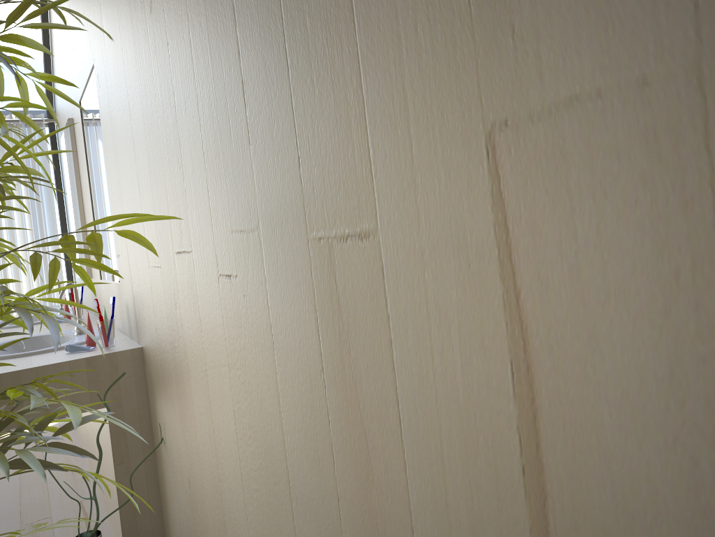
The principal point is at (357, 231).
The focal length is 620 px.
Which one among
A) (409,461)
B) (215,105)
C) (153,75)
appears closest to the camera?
(409,461)

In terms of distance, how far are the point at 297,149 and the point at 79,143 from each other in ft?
8.96

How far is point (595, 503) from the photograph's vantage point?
1.44ft

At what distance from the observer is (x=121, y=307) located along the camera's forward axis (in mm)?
2463

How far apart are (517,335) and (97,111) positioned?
239 centimetres

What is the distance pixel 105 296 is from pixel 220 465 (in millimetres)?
1788

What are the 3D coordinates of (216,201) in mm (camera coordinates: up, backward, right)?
(56, -1174, -269)

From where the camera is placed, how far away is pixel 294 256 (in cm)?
87

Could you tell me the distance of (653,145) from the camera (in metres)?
0.37

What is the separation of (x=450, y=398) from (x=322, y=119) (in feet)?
1.19

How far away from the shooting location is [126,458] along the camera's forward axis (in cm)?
206

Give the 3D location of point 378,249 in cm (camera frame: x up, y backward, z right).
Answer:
(-2, -67, 2)

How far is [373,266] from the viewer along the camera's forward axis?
2.23 ft

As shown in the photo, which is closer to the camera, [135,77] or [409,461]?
[409,461]

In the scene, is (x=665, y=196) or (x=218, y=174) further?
(x=218, y=174)

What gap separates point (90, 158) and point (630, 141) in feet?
9.39

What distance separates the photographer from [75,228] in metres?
3.62

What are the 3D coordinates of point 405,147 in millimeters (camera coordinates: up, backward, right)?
(81, -602, 47)

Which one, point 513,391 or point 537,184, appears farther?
point 513,391

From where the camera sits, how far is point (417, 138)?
1.91ft

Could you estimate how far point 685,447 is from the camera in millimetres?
375

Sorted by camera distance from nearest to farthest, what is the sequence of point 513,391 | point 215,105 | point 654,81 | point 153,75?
point 654,81, point 513,391, point 215,105, point 153,75

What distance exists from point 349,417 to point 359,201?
277 mm
